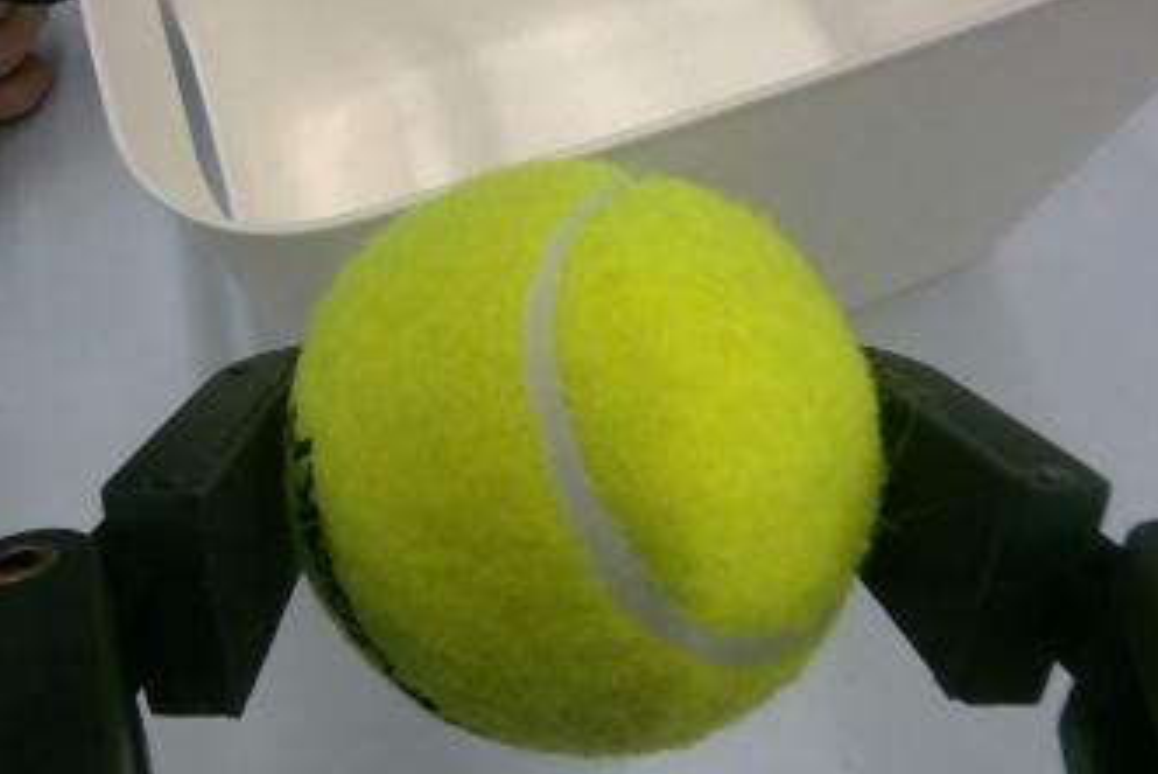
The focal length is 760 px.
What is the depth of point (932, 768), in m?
0.216
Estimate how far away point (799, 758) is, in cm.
22.0
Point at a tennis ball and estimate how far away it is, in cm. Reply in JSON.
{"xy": [582, 474], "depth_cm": 6.5}
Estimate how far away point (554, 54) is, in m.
0.325
